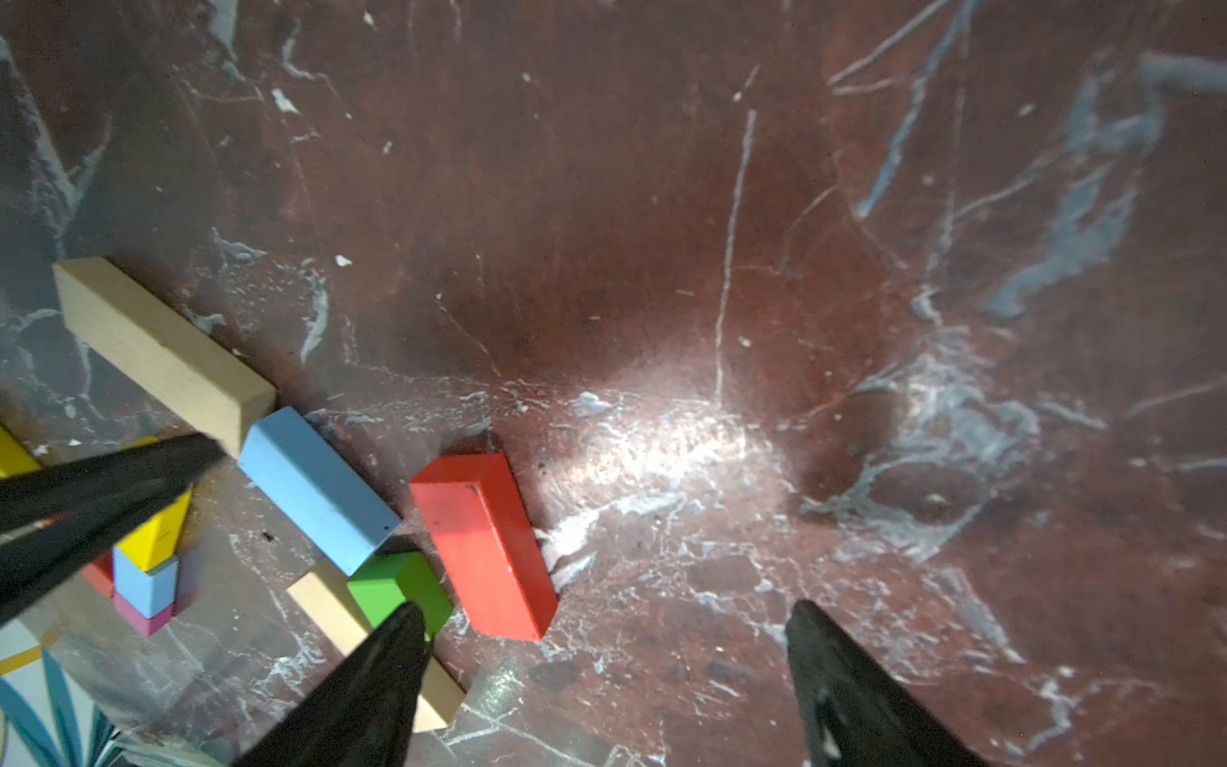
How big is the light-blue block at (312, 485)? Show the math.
Real size ≈ 6.1 cm
Edge pixels: (253, 424), (376, 550)
Apparent size = sqrt((376 - 253)^2 + (550 - 424)^2) = 176 px
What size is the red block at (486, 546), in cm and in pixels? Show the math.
Real size ≈ 6.5 cm
Edge pixels: (450, 455), (524, 641)
Apparent size = sqrt((524 - 450)^2 + (641 - 455)^2) = 200 px
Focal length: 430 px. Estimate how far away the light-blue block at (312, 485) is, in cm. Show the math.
Distance from the camera = focal length * real size / apparent size = 430 * 6.1 / 176 = 14.9 cm
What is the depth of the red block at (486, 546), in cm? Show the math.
Distance from the camera = focal length * real size / apparent size = 430 * 6.5 / 200 = 14.0 cm
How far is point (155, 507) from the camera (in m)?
0.115
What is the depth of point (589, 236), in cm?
10.3
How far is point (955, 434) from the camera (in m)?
0.093
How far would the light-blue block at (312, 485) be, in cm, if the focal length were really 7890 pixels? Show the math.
Distance from the camera = focal length * real size / apparent size = 7890 * 6.1 / 176 = 273.5 cm
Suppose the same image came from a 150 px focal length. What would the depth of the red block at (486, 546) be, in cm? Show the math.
Distance from the camera = focal length * real size / apparent size = 150 * 6.5 / 200 = 4.9 cm
